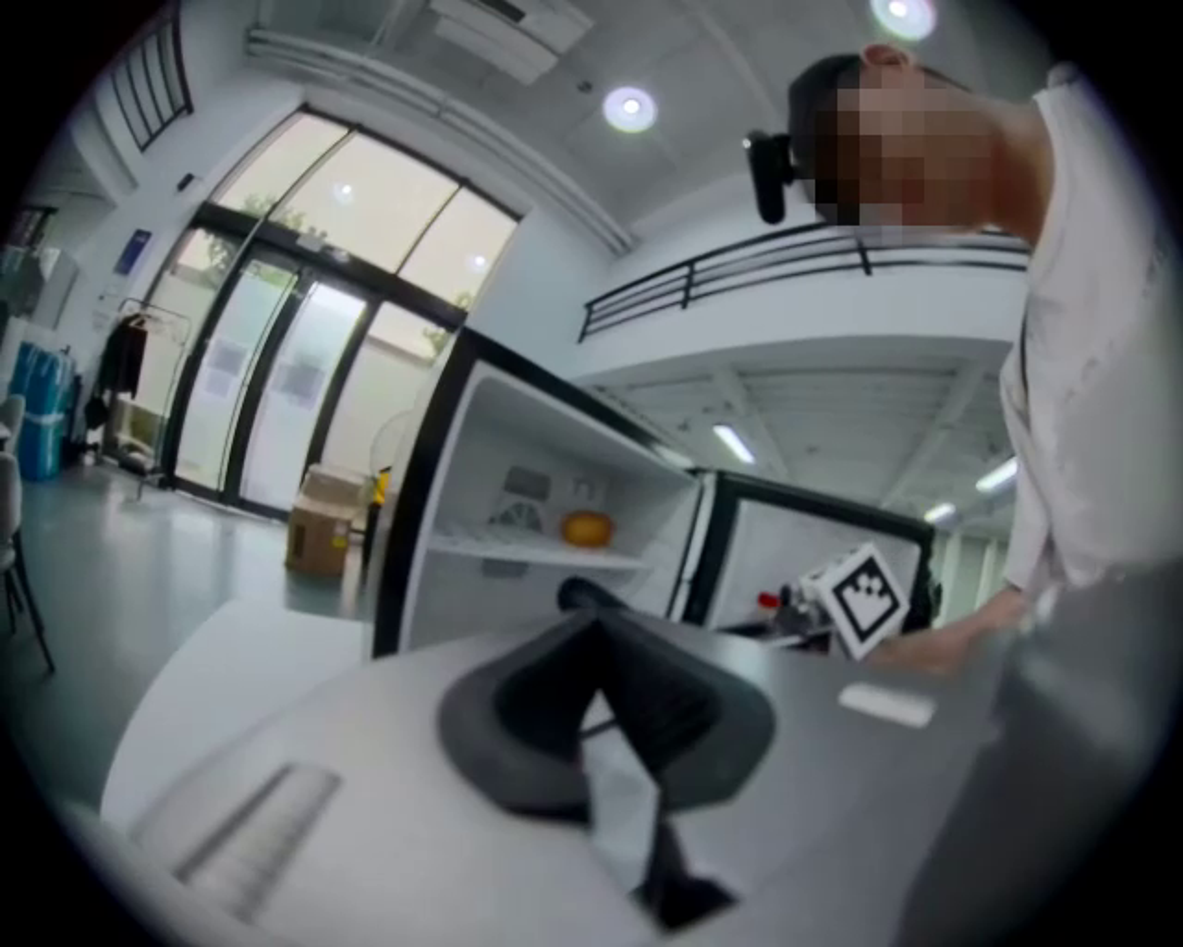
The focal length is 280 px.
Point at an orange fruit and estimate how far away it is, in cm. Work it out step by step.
Pixel: (586, 528)
Edge pixels: (561, 529), (612, 529)
Size in the image = 612 − 561 = 51 px
Real size ≈ 8.7 cm
Depth = focal length × real size / size in the image = 280 × 8.7 / 51 = 47.8 cm
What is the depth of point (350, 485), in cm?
220.1
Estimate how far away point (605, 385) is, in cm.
348.2
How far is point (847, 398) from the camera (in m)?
1.99
